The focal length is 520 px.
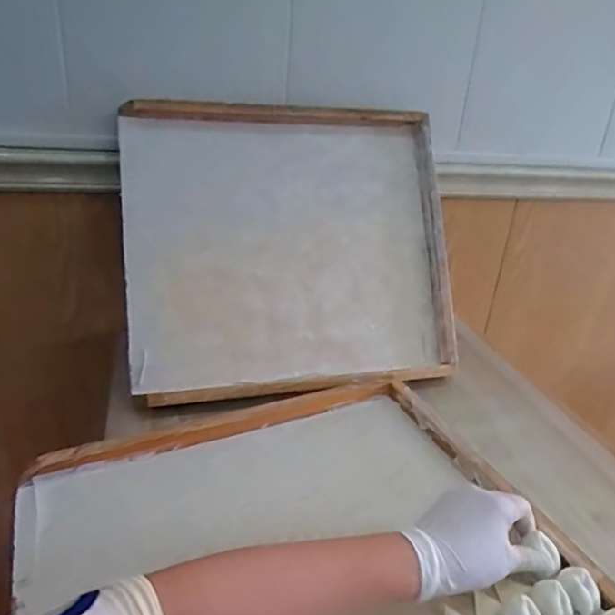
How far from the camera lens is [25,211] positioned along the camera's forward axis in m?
0.783

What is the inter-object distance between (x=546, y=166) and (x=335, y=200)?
456 millimetres

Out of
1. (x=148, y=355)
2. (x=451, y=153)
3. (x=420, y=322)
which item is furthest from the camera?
(x=451, y=153)

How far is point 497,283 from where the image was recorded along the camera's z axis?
3.337ft

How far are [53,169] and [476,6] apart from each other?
2.274 ft

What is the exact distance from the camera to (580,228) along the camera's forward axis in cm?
101.2

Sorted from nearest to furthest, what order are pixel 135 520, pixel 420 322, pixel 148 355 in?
1. pixel 135 520
2. pixel 148 355
3. pixel 420 322

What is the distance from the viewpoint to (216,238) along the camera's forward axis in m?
0.704

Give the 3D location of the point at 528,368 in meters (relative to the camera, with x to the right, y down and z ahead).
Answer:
(0.470, 0.129, 1.100)

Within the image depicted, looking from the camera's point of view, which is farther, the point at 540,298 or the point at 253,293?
the point at 540,298

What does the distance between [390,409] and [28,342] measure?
2.002 feet

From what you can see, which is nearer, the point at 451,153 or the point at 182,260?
the point at 182,260

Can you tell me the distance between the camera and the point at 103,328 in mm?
874

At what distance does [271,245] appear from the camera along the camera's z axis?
2.425 feet

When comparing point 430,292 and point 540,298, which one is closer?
point 430,292

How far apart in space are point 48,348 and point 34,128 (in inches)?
14.26

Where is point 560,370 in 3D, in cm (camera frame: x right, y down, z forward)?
(55.7, 13.8, 113.7)

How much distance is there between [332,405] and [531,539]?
0.271m

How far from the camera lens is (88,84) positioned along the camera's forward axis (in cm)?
62.8

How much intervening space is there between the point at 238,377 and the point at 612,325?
0.899 meters

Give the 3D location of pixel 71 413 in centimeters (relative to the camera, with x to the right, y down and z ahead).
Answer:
(-41.4, 18.6, 92.4)

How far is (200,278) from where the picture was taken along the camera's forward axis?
0.715 meters

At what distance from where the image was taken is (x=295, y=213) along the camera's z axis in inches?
28.76
